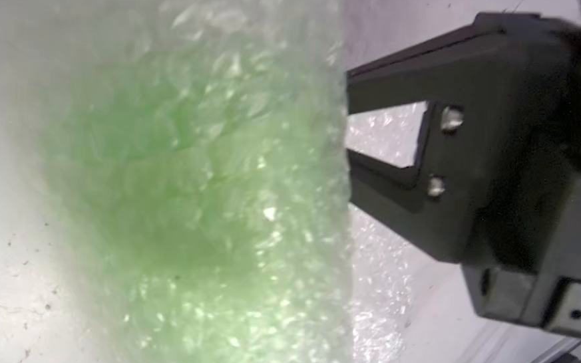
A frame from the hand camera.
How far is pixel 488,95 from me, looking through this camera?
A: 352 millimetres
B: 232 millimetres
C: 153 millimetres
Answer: C: 153 millimetres
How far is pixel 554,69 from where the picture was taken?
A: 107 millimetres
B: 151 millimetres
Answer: B: 151 millimetres
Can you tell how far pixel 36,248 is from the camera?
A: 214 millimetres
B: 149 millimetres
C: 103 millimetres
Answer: B: 149 millimetres
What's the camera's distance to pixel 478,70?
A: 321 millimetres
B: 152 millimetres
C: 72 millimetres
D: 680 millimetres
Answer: B: 152 millimetres
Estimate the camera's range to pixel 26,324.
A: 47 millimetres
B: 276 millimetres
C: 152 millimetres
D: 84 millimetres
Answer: C: 152 millimetres
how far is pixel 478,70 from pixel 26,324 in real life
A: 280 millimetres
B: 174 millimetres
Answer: B: 174 millimetres
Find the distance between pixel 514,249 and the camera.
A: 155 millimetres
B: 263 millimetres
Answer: A: 155 millimetres
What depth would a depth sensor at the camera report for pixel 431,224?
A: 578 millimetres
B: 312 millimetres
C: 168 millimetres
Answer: C: 168 millimetres
